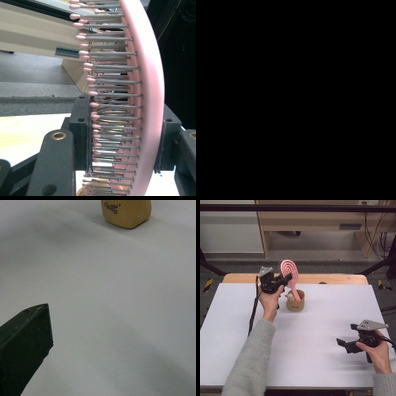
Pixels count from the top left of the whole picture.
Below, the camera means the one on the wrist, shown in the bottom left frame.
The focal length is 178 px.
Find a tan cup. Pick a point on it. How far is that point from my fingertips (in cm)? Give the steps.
Where the fingertips would meet: at (134, 311), depth ≈ 11.2 cm
Tan cup: at (126, 212), depth ≈ 26.6 cm
Ahead = object depth − fingertip depth = 26.6 − 11.2 = 15.4 cm
Right of the fingertips ≈ 0.0 cm
Down from the fingertips ≈ -13.8 cm
Distance = √(ahead² + right² + down²) = √(15.4² + 0.0² + (-13.8)²) = 20.7 cm
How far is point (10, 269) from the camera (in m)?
0.249
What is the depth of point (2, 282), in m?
0.231
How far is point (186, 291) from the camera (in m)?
0.191
